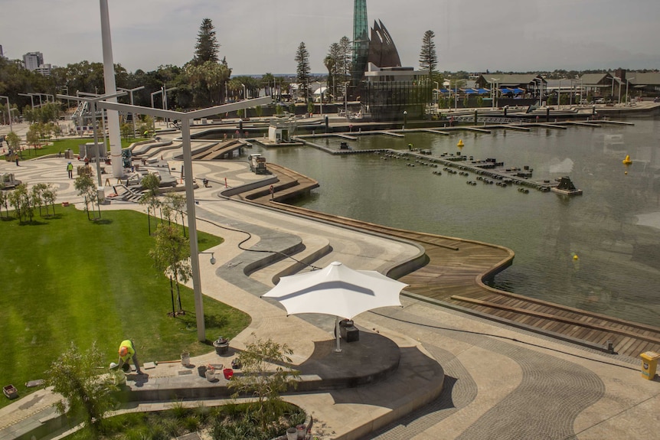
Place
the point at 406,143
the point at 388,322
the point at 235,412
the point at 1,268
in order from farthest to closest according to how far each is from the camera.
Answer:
1. the point at 406,143
2. the point at 1,268
3. the point at 388,322
4. the point at 235,412

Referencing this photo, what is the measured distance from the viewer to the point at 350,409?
1038 cm

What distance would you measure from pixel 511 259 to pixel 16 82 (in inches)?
2631

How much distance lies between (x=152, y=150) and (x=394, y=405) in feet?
160

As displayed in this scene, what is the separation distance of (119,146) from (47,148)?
2283 cm

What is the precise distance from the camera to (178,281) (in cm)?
1722

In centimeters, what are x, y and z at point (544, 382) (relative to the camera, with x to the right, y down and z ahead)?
(444, 338, 1142)

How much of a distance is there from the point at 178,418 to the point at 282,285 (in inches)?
175

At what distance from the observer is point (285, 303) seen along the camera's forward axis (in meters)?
12.5

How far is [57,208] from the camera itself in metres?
27.6

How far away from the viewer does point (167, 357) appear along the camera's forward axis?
1235cm

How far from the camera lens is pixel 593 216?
3058cm

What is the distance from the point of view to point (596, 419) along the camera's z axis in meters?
10.1

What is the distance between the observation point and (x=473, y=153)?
58000 millimetres

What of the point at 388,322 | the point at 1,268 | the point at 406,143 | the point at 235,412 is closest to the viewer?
the point at 235,412

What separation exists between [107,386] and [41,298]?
294 inches

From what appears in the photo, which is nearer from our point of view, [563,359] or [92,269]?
[563,359]

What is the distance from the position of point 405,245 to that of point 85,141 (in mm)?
48066

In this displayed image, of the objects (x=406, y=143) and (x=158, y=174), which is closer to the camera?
(x=158, y=174)

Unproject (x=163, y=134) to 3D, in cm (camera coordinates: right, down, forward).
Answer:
(-2127, -1095, 7038)

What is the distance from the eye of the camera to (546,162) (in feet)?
167

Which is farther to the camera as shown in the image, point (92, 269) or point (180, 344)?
point (92, 269)

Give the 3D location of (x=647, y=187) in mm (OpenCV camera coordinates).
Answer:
(21362, -2216, 37094)
